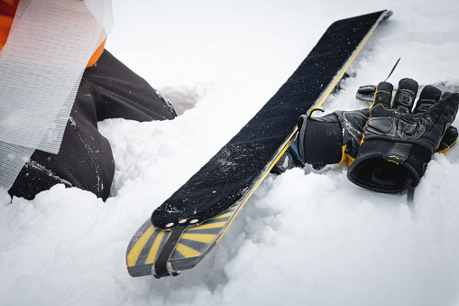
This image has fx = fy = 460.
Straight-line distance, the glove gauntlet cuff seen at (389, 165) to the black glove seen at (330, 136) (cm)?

12.8 cm

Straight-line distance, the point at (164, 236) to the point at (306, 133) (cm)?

34.9 cm

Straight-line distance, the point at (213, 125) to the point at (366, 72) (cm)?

48.4 cm

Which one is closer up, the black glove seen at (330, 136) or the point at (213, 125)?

Looks like the black glove seen at (330, 136).

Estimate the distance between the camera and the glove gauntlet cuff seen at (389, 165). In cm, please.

That's 85.1 cm.

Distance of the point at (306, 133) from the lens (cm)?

Its depth is about 92.8 cm.

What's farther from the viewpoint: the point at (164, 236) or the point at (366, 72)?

It's the point at (366, 72).

